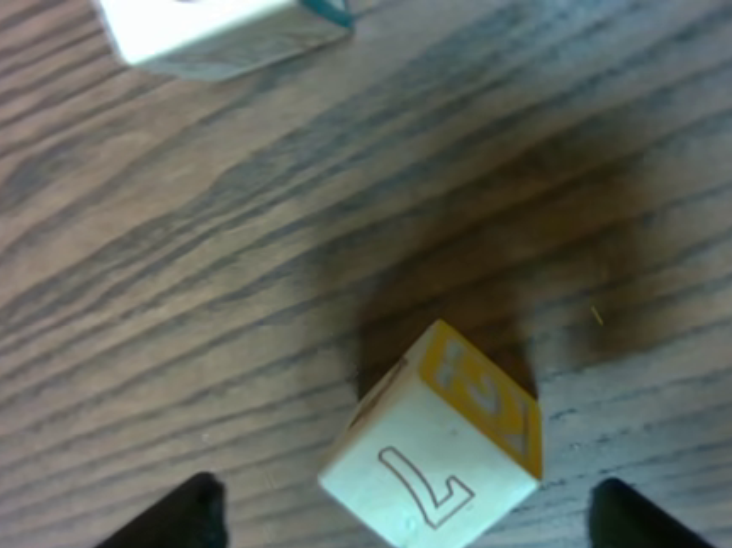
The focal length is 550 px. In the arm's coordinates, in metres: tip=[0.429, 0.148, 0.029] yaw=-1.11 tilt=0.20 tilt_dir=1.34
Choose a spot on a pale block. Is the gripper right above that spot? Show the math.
Pale block: pixel (432, 469)
Where the gripper would land: (423, 493)
Error right in the image ~ 0.001 m
Error up in the image ~ 0.005 m
Image right, in the arm's axes = (cos(yaw), sin(yaw)) = (cos(-1.11), sin(-1.11)) = (0.445, -0.896)
Image up, in the arm's axes = (-sin(yaw), cos(yaw)) = (0.896, 0.445)
Move = error right * image right + error up * image up = 0.001 * (0.445, -0.896) + 0.005 * (0.896, 0.445) = (0.005, 0.001) m
Target = tip + move = (0.429, 0.148) + (0.005, 0.001) = (0.434, 0.149) m
Distance to move = sqrt(0.005**2 + 0.001**2) = 0.005 m
Lined up (within 0.02 m)? 0.005 < 0.02, so yes
